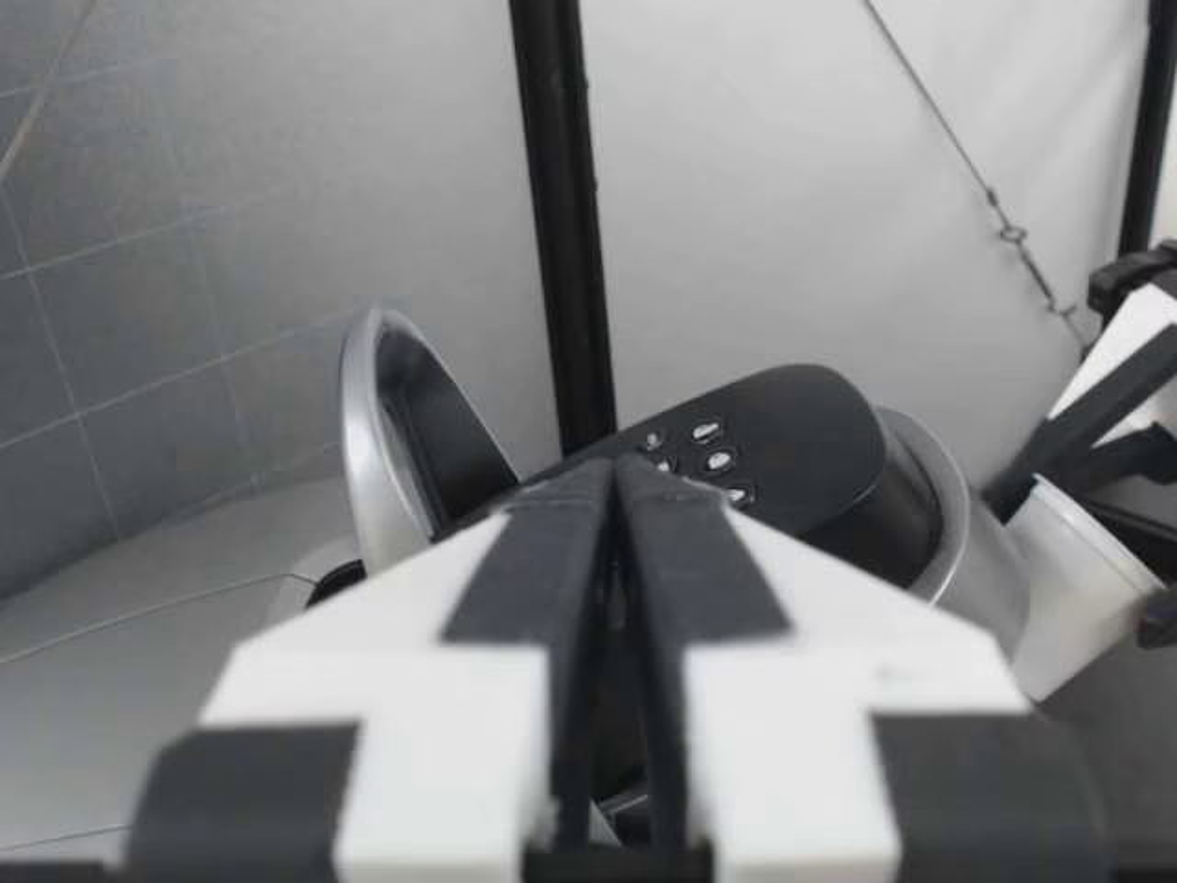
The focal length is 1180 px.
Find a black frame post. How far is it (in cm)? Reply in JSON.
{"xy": [548, 59], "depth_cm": 44.3}
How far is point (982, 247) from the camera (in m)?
0.75
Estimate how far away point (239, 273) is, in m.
0.40
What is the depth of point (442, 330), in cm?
46.3
